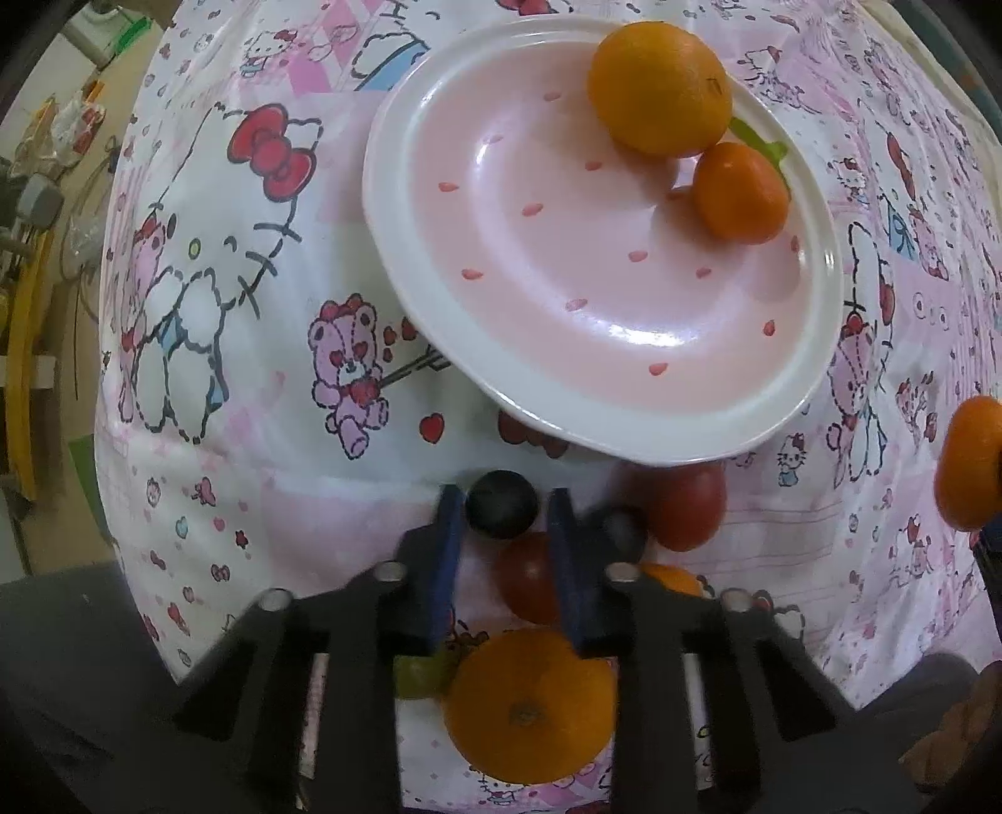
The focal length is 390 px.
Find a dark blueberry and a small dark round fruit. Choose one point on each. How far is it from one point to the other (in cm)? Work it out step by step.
Dark blueberry: pixel (624, 524), depth ≈ 12.5 cm
Small dark round fruit: pixel (502, 504), depth ≈ 11.7 cm
Gap in the image plane ≈ 4.4 cm
Depth gap = 12.5 - 11.7 = 0.8 cm
Straight-line distance = √(gap in the image plane² + depth gap²) = √(4.4² + 0.8²) = 4.5 cm
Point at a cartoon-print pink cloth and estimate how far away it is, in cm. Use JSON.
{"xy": [280, 422], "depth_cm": 11.1}
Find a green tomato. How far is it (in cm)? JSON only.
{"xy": [419, 677], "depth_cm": 10.4}
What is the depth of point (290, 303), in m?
0.11
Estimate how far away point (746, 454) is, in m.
0.14
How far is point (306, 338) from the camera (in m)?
0.11
